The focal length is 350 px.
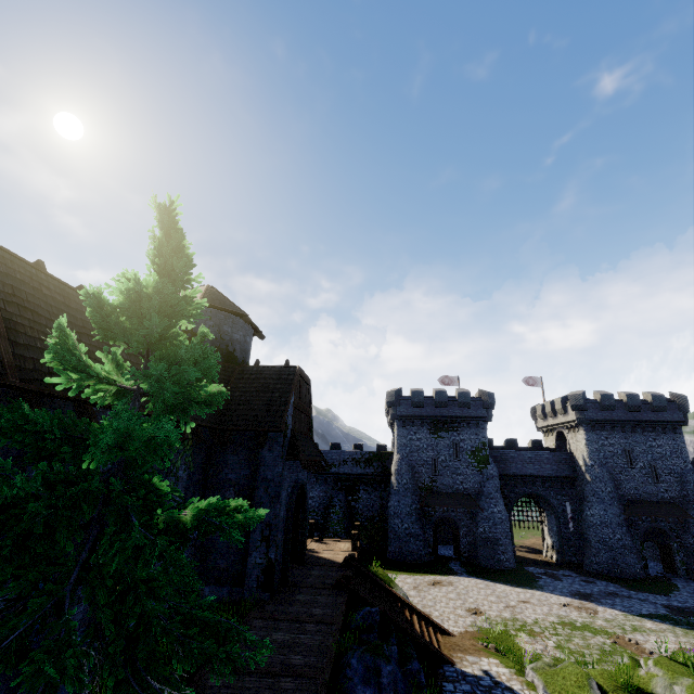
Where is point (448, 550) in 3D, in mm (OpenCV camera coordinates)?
(11523, 23108, 39438)

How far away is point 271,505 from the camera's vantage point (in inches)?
521

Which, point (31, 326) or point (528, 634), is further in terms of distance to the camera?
point (528, 634)

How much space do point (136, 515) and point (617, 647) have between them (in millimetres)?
25499

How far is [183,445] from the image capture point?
11.7 m

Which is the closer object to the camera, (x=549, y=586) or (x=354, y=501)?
(x=549, y=586)

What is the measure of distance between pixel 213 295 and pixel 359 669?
16382 millimetres

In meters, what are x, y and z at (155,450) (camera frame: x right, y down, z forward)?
(-2.75, 1.49, 4.98)

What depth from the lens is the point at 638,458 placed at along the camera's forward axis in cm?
3578

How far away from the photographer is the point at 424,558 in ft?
111

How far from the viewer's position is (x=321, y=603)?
12195mm

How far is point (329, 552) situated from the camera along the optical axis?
746 inches

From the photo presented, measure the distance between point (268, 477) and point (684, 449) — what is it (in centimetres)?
4410

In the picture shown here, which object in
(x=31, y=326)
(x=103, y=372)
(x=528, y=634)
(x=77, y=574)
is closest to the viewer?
(x=77, y=574)

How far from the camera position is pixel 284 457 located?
46.0 feet

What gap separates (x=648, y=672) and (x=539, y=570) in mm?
25132

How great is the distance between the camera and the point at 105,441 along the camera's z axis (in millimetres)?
4340

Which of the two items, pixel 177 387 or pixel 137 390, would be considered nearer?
pixel 177 387

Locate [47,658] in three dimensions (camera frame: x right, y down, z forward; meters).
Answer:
(-2.96, 3.07, 3.42)

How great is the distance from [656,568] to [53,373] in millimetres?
51203

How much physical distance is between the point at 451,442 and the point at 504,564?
11.8 meters

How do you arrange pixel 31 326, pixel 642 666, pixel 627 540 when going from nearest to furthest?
pixel 31 326, pixel 642 666, pixel 627 540

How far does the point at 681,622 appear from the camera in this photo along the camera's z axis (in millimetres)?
21453
